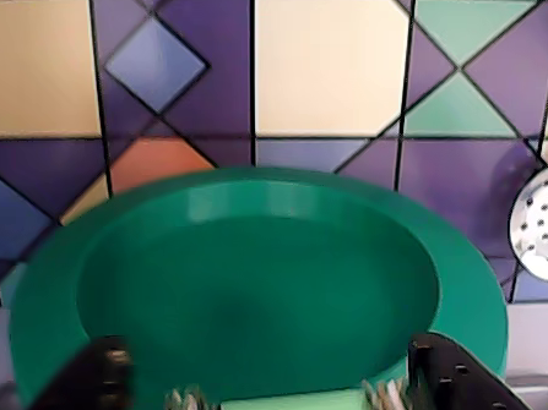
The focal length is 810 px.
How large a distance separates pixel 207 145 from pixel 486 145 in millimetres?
115

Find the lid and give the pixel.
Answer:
(262, 268)

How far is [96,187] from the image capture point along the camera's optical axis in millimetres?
330

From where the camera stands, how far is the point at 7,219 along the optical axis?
339 mm

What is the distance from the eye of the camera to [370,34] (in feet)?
0.997

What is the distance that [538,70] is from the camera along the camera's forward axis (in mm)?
314

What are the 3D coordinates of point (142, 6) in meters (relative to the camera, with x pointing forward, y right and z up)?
(0.295, -0.048, 0.073)

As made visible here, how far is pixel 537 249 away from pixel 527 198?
23mm

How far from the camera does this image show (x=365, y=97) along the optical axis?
12.46 inches

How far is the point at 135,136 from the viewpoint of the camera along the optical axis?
0.320 metres

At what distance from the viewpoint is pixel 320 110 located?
12.51 inches

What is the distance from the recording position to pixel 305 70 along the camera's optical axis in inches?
12.18

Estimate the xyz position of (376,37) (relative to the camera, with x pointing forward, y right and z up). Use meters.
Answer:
(0.304, 0.039, 0.064)

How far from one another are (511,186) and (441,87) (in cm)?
5.8
